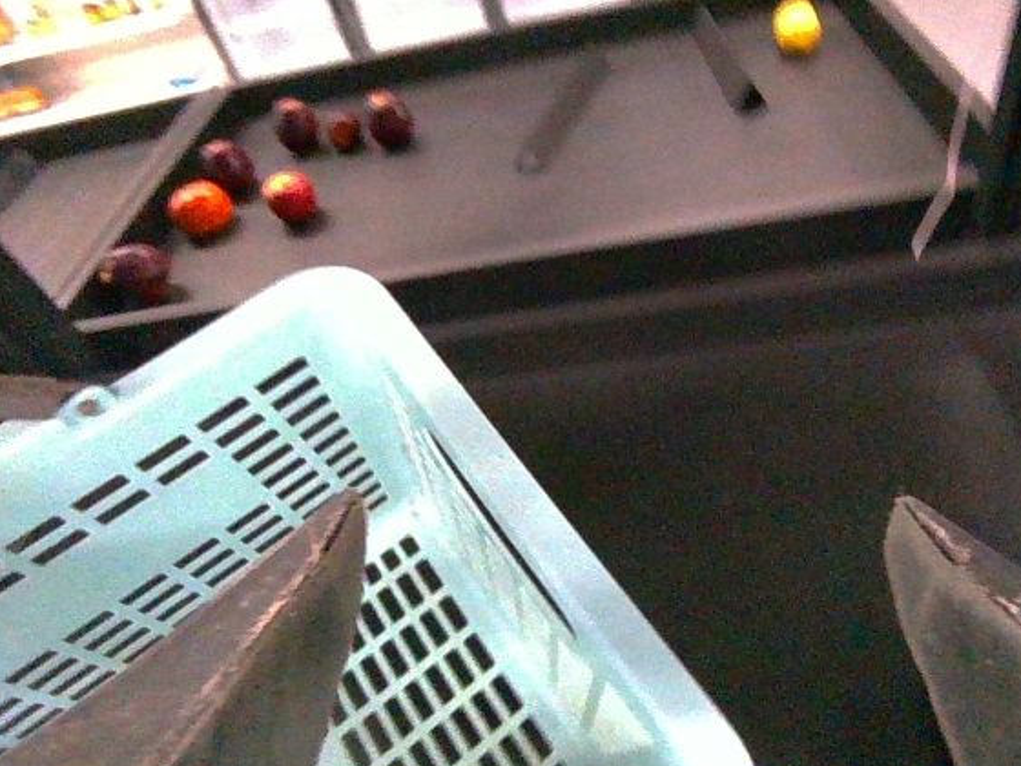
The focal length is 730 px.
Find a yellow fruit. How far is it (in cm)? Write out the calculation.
Location: (795, 19)
Endpoints: (773, 25), (819, 25)
Span in pixels = 819 - 773 = 46 px
True span ≈ 7.1 cm
Depth = focal length × true span / span in pixels = 730 × 7.1 / 46 = 112.7 cm
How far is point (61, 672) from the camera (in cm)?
35.5
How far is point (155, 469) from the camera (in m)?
0.324
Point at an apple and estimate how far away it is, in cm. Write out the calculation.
Location: (288, 192)
Endpoints: (278, 171), (303, 220)
Span in pixels = √((303 - 278)² + (220 - 171)²) = 55 px
True span ≈ 8.3 cm
Depth = focal length × true span / span in pixels = 730 × 8.3 / 55 = 110.2 cm
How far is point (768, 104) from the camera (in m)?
1.086
